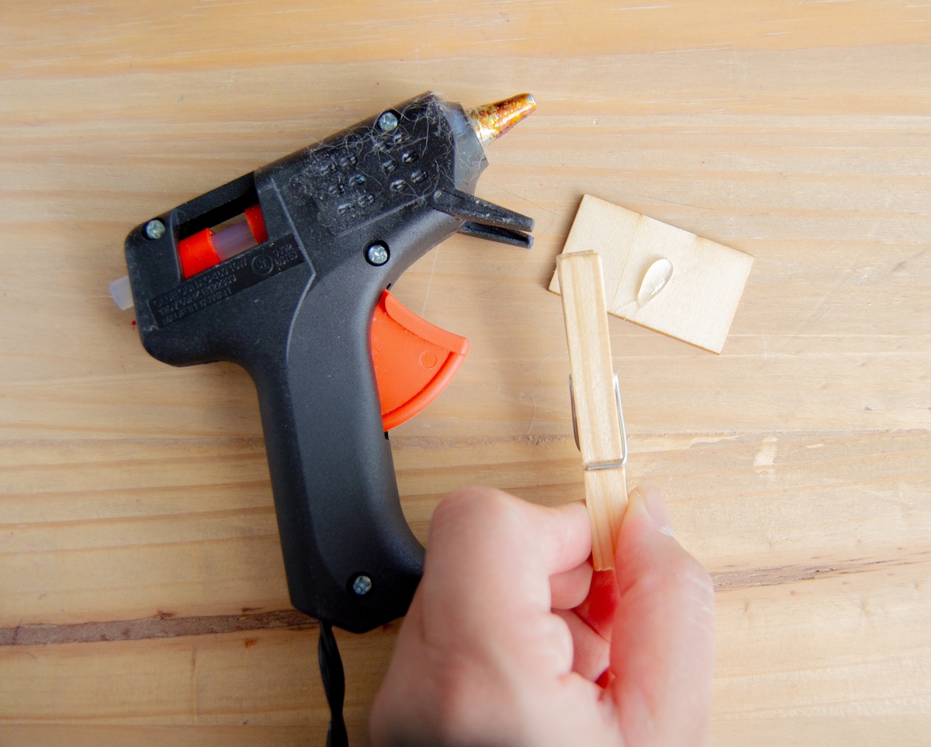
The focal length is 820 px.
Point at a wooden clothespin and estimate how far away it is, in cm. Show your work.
Position in the image: (596, 399)
Edge pixels: (579, 251), (613, 567)
Apparent size = √((613 − 579)² + (567 − 251)²) = 318 px
Real size ≈ 7.1 cm
Distance from the camera = focal length × real size / apparent size = 820 × 7.1 / 318 = 18.3 cm
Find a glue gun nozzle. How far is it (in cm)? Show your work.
Position in the image: (500, 116)
Edge pixels: (473, 129), (534, 100)
Apparent size = √((534 − 473)² + (129 − 100)²) = 68 px
Real size ≈ 1.6 cm
Distance from the camera = focal length × real size / apparent size = 820 × 1.6 / 68 = 19.3 cm
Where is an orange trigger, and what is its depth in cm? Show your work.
Position in the image: (410, 360)
Edge pixels: (392, 296), (413, 416)
Apparent size = √((413 − 392)² + (416 − 296)²) = 122 px
Real size ≈ 2.9 cm
Distance from the camera = focal length × real size / apparent size = 820 × 2.9 / 122 = 19.5 cm
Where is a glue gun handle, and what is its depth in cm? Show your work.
Position in the image: (337, 465)
Edge pixels: (315, 284), (357, 631)
Apparent size = √((357 − 315)² + (631 − 284)²) = 350 px
Real size ≈ 7.8 cm
Distance from the camera = focal length × real size / apparent size = 820 × 7.8 / 350 = 18.3 cm
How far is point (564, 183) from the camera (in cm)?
21.3
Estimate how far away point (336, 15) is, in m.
0.21
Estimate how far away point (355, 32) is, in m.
0.21
